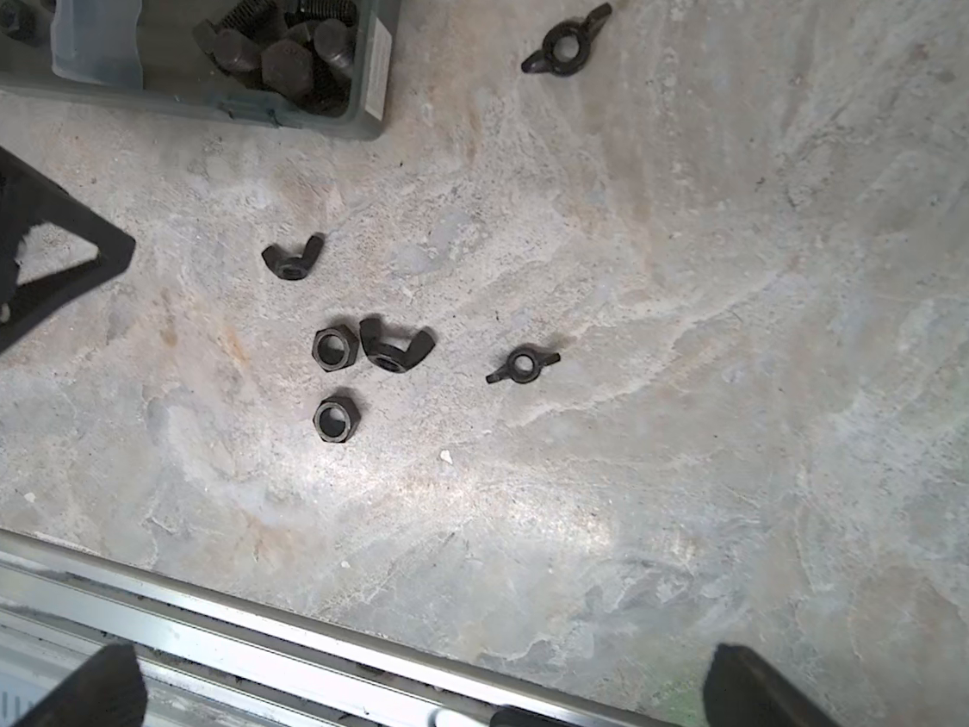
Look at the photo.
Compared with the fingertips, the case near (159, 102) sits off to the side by 13.1 centimetres to the left.
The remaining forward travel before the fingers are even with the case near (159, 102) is 23.2 centimetres.
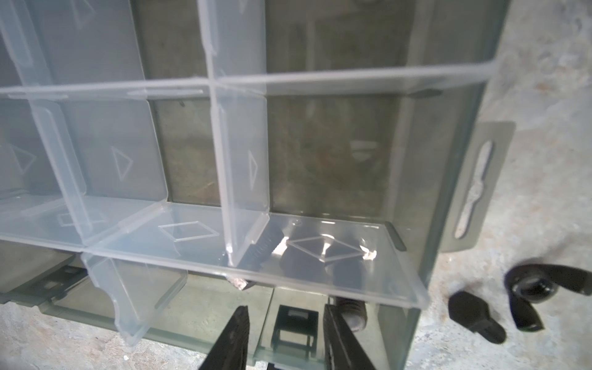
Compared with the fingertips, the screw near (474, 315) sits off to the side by 11.2 centimetres to the right.
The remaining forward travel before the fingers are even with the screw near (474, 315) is 1.9 centimetres.
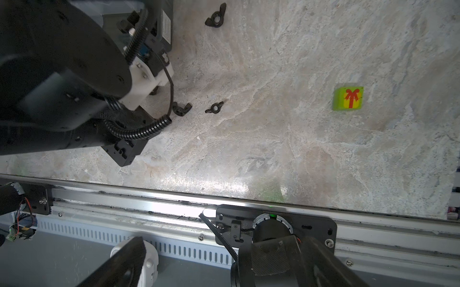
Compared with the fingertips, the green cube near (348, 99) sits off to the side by 17.5 centimetres to the right.
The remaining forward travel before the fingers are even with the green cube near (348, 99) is 17.4 centimetres.
